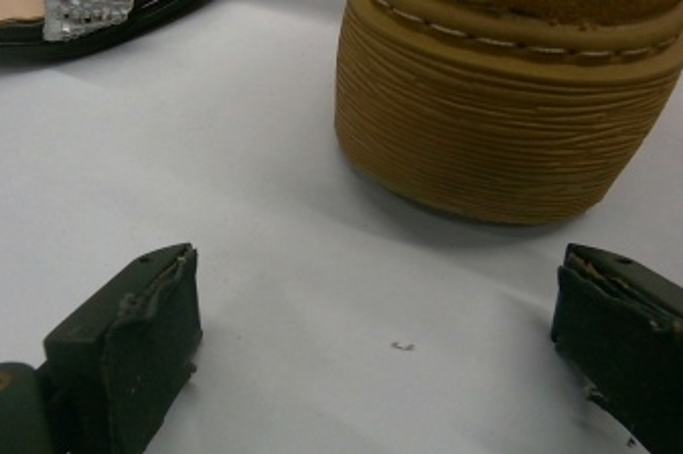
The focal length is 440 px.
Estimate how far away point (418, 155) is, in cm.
10.3
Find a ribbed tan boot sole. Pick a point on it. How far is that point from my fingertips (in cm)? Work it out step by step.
Where the fingertips would meet: at (372, 268), depth ~ 11.2 cm
Ribbed tan boot sole: at (497, 108), depth ~ 8.9 cm
Ahead = object depth - fingertip depth = 8.9 - 11.2 = -2.3 cm
Right of the fingertips ~ 2.4 cm
Down from the fingertips ~ -3.4 cm
Distance = sqrt(ahead**2 + right**2 + down**2) = sqrt((-2.3)**2 + 2.4**2 + (-3.4)**2) = 4.8 cm
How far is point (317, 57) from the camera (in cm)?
17.4
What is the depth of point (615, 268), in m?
0.075
